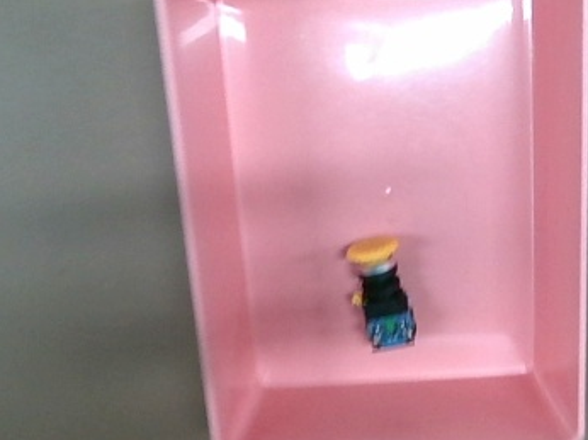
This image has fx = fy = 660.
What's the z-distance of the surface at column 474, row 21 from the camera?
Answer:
446 millimetres
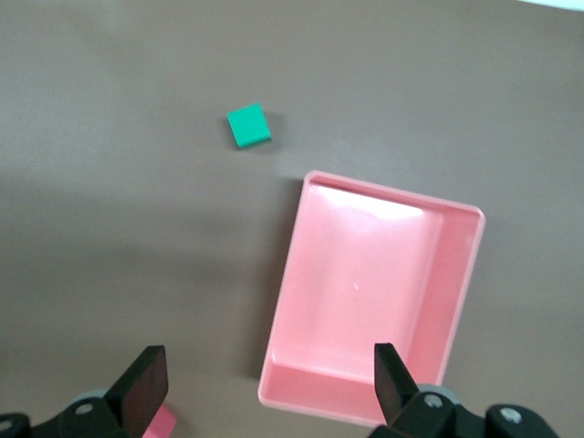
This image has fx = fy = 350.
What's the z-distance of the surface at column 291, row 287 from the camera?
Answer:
567 millimetres
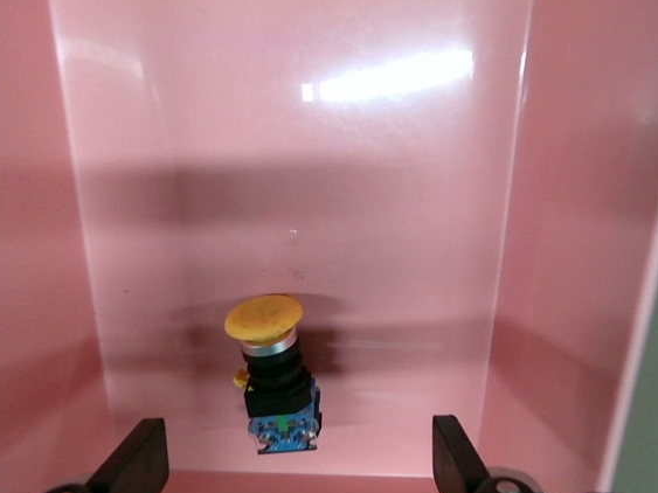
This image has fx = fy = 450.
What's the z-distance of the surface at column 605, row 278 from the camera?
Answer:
145 millimetres
